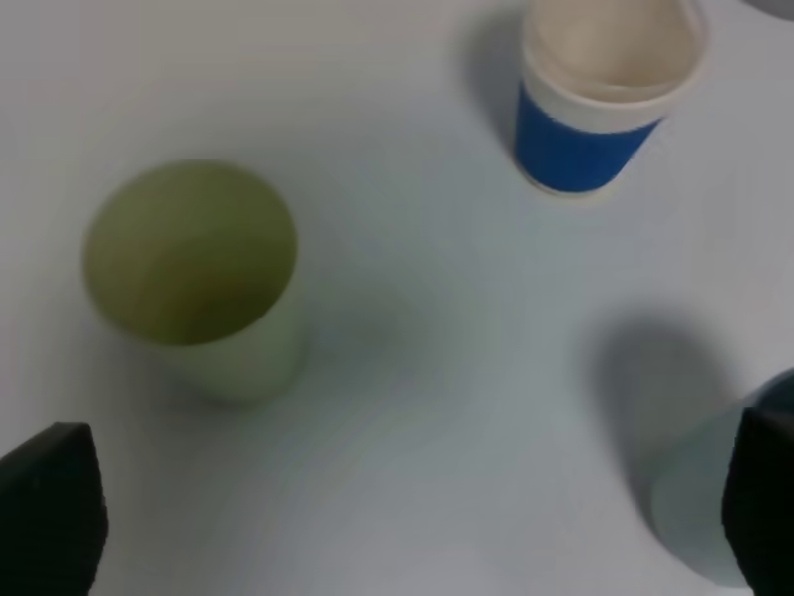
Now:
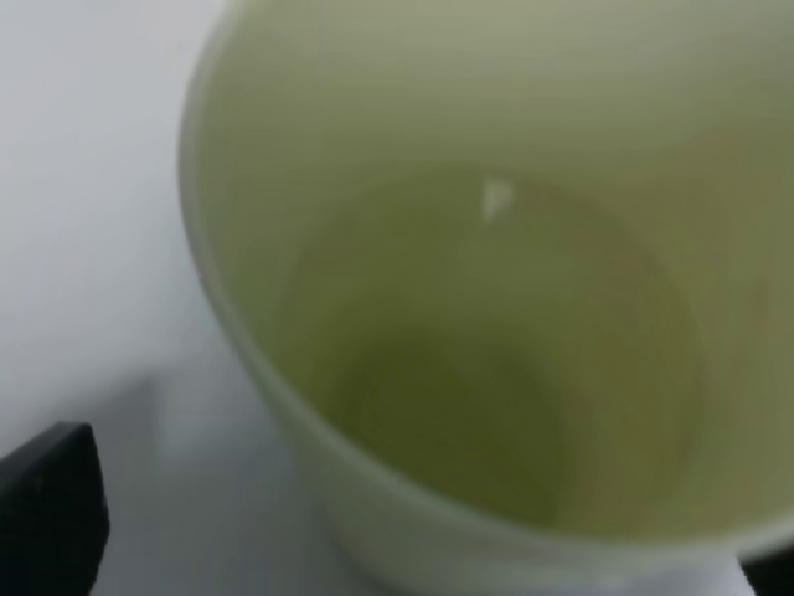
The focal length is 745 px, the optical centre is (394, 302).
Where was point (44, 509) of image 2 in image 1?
on the gripper
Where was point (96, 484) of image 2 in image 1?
on the gripper
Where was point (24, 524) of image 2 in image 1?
on the gripper
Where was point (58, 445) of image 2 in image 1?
on the gripper
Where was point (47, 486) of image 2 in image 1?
on the gripper
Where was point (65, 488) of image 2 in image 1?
on the gripper
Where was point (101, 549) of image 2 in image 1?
on the gripper
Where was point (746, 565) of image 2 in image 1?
on the gripper
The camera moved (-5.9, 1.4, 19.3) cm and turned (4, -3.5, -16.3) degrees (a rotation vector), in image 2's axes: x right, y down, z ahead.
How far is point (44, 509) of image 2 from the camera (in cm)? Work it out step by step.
In image 1: it moves with the camera, so can't triangulate
Estimated depth ~ 10.0 cm
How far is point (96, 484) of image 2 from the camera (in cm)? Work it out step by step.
In image 1: it moves with the camera, so can't triangulate
Estimated depth ~ 11.6 cm
